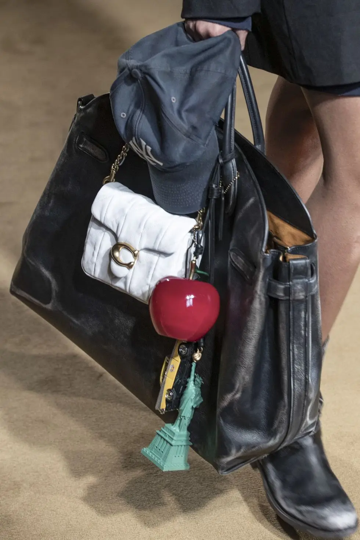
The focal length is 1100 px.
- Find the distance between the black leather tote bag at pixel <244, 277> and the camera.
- around 152 cm
